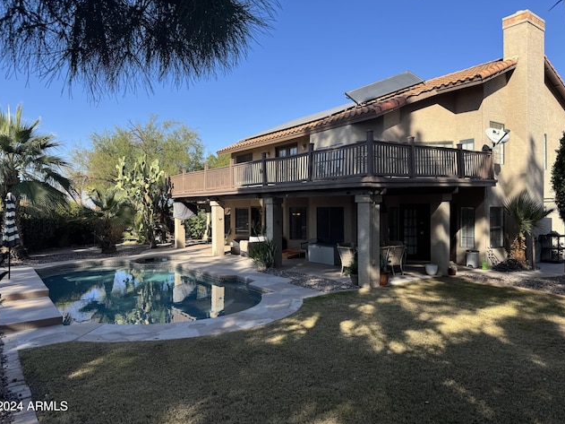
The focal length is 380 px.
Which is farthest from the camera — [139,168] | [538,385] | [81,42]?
[139,168]

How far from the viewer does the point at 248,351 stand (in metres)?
5.96

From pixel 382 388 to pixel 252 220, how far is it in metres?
16.9

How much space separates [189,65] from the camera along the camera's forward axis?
379 cm

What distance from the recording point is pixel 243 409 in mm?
4175

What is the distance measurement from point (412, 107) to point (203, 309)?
9853 mm

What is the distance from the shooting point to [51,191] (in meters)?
16.0

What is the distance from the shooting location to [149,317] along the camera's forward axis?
953cm

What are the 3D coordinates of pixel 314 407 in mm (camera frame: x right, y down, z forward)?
(358, 2168, 4204)

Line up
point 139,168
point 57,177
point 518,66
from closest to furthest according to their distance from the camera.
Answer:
1. point 518,66
2. point 57,177
3. point 139,168

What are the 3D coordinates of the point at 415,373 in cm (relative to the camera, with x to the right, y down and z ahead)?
(178, 216, 507)

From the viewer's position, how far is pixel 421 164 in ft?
36.1

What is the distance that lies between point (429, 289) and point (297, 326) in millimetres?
4796

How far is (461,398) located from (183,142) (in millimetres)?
39763

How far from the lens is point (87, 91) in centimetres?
376

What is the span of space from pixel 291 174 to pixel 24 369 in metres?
8.93

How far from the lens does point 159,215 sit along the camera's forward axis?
882 inches

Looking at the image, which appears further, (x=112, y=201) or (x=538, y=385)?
(x=112, y=201)

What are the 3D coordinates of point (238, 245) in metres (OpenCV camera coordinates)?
(-2.20, 1.66, 18.91)

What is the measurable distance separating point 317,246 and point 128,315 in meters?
7.75

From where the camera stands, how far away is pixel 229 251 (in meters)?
20.1

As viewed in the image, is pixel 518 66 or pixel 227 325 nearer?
pixel 227 325
